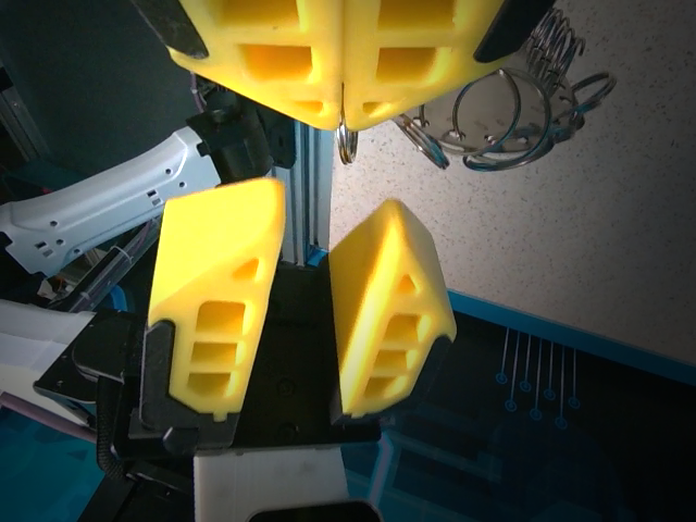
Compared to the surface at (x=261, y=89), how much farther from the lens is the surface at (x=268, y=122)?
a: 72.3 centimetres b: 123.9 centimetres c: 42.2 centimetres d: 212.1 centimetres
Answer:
c
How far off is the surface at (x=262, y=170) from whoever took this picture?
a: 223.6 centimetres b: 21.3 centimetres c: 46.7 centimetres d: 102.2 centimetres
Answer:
c
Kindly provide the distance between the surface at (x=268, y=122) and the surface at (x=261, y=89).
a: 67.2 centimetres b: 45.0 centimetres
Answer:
b
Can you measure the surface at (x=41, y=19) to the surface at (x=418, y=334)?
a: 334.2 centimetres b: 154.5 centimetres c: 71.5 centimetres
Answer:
c
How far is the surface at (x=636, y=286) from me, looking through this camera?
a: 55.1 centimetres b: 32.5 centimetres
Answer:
a
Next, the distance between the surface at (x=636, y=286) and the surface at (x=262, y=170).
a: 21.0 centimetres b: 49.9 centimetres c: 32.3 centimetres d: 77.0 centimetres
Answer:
b
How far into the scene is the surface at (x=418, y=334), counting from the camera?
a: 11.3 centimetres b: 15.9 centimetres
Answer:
a
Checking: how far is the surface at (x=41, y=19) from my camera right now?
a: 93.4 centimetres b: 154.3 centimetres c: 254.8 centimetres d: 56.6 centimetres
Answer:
d
